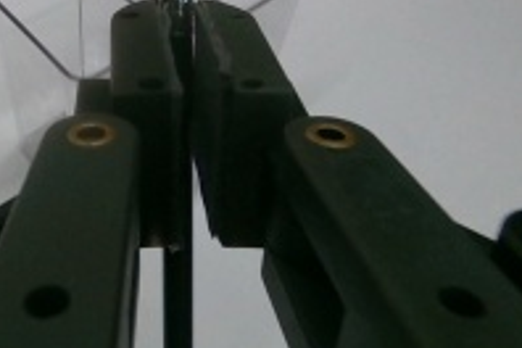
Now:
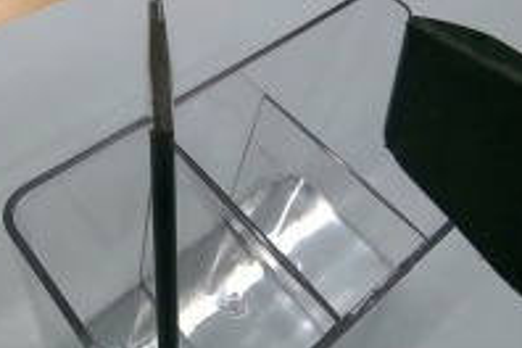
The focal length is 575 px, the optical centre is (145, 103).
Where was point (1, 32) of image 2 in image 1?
out of view
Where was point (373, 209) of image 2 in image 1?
hidden
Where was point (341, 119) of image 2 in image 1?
out of view
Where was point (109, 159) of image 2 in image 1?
out of view
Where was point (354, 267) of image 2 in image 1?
hidden
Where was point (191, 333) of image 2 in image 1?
hidden
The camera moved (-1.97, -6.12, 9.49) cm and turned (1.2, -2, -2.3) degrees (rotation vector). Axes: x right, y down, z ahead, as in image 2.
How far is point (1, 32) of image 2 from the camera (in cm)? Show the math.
Match in image 1: out of view, so can't triangulate
Estimated depth ≈ 29.7 cm
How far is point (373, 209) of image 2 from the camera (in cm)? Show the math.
Match in image 1: hidden, so can't triangulate
Estimated depth ≈ 16.7 cm
